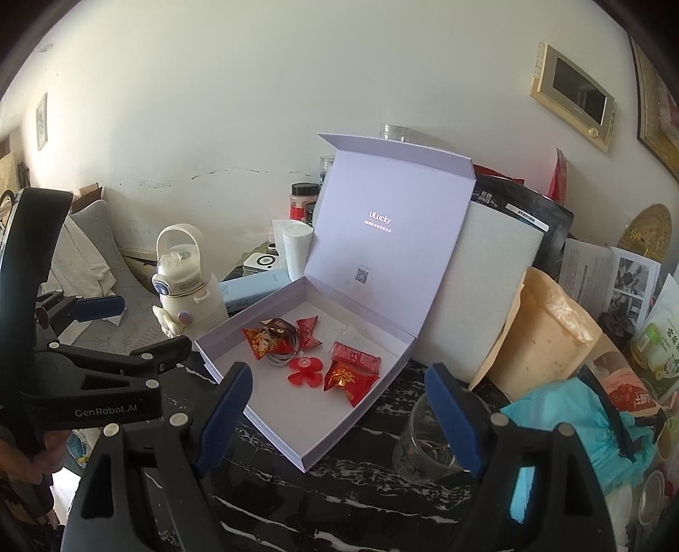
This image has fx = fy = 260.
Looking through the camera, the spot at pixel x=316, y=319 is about 0.433 meters away.
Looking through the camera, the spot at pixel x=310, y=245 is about 0.434 meters away.
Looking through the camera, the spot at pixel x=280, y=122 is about 0.473 meters away.
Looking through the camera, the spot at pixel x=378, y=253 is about 0.360 meters away.
